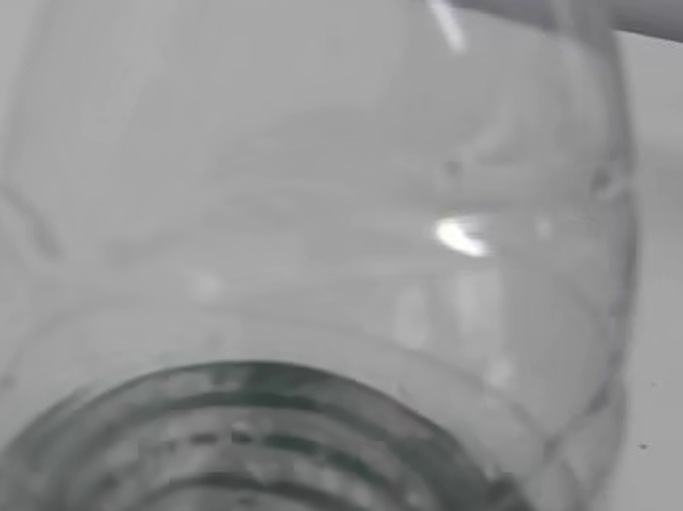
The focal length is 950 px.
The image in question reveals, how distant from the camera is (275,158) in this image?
38.6 centimetres

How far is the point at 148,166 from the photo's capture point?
0.36 metres

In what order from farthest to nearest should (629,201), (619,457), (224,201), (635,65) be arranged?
(635,65)
(629,201)
(224,201)
(619,457)

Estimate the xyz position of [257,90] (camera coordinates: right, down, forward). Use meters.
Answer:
(-0.038, -0.075, 0.434)

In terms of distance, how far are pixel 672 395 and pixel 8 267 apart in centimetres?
20.2

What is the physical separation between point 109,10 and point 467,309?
0.26m

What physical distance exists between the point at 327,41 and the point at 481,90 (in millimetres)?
81

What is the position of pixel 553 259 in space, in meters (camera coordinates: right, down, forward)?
(0.077, 0.002, 0.362)

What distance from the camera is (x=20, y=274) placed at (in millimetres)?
282

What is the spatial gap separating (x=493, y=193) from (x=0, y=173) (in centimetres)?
19.6

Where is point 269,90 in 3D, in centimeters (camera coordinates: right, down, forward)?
(-3.3, -7.5, 43.7)

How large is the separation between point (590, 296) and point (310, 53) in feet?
0.68

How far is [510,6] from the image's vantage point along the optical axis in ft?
2.03

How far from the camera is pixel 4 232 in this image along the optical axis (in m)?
0.30

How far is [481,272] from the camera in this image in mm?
344

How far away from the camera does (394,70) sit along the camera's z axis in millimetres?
489

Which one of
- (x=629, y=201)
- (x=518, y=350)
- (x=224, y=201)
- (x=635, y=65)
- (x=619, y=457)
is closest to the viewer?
(x=619, y=457)

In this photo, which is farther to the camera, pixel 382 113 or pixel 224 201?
pixel 382 113

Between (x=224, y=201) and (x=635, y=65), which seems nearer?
(x=224, y=201)

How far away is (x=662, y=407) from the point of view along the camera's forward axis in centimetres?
28.8

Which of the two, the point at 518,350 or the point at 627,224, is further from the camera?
the point at 627,224

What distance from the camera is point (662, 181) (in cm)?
43.9

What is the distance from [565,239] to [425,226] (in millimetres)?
55
